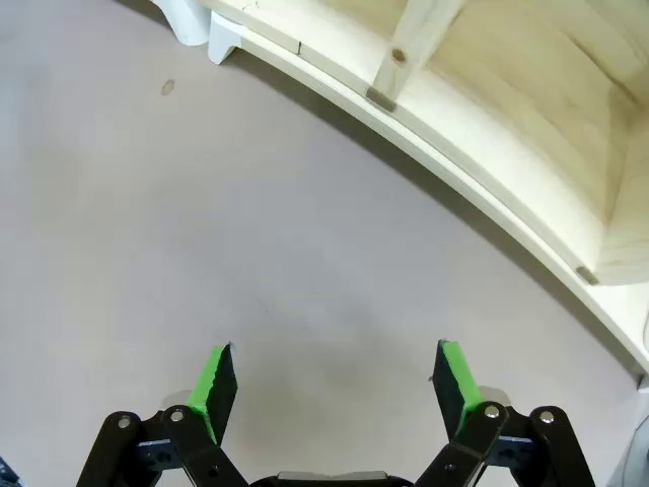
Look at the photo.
In the actual world, the spot at pixel (x=572, y=93) is how far from the spot at pixel (x=122, y=164)? (Unit: centimetres)

That's roughly 36 cm.

Need depth of the spot at pixel (x=308, y=379) from the camera. (Unit: centimetres)

24 cm from the camera.

please estimate depth for the spot at pixel (x=122, y=164)
(Unit: centimetres)

25 cm.

I want the depth gap: how far behind the spot at pixel (x=593, y=244) is the spot at pixel (x=476, y=345)? (Unit: centimetres)

The spot at pixel (x=476, y=345) is farther by 5 cm.

